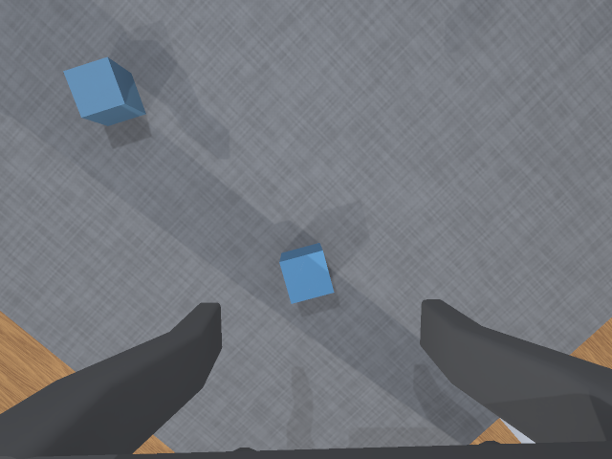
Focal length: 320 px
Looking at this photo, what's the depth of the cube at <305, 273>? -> 0.230 m
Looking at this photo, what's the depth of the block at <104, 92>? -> 0.212 m
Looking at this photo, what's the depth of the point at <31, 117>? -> 0.242 m
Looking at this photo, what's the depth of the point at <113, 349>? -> 0.267 m
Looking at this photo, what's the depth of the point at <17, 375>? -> 1.055 m
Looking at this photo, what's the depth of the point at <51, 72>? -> 0.238 m
